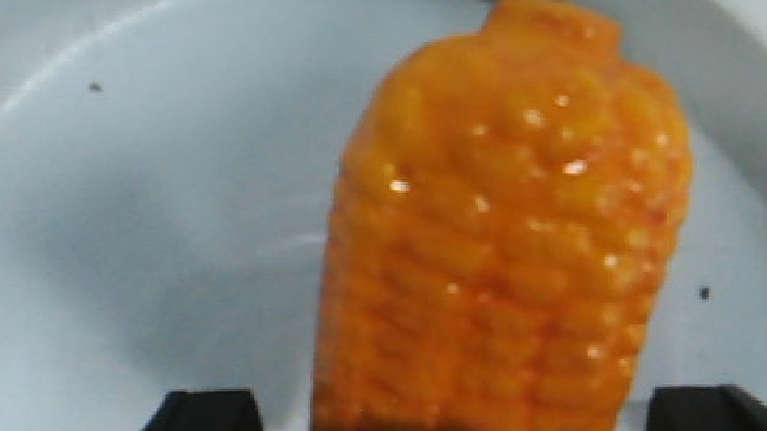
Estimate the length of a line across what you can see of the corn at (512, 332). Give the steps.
Real size ≈ 4.1 cm
Opposite edges: (322, 292), (635, 359)
Size in pixels = √((635 − 322)² + (359 − 292)²) = 320 px
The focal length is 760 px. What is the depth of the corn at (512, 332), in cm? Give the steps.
Distance from the camera = focal length × real size ÷ size in pixels = 760 × 4.1 ÷ 320 = 9.7 cm
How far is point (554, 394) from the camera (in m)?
0.096
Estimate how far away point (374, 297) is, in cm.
9.4
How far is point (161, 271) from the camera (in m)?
0.130
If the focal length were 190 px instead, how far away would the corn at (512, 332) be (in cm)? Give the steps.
Distance from the camera = focal length × real size ÷ size in pixels = 190 × 4.1 ÷ 320 = 2.4 cm
